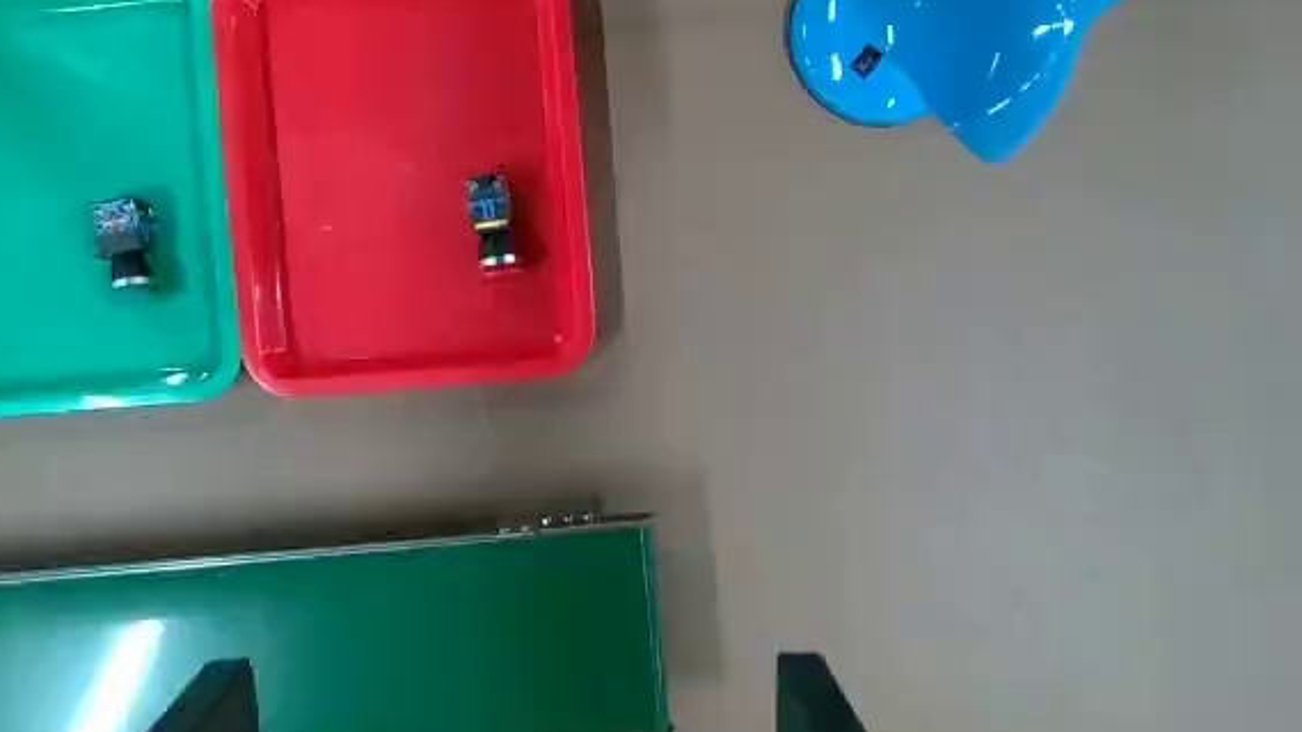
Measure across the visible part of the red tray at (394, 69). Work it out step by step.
True span ≈ 26.2 cm
Edges: (227, 175), (580, 146)
Span in the image = sqrt((580 - 227)^2 + (175 - 146)^2) = 354 px
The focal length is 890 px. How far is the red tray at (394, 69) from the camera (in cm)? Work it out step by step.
Depth = focal length * true span / span in the image = 890 * 26.2 / 354 = 65.9 cm
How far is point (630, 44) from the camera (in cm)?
67.3
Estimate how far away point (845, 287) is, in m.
0.677
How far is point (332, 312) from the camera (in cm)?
68.2
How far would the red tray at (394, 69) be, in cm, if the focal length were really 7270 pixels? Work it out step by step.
Depth = focal length * true span / span in the image = 7270 * 26.2 / 354 = 538.1 cm
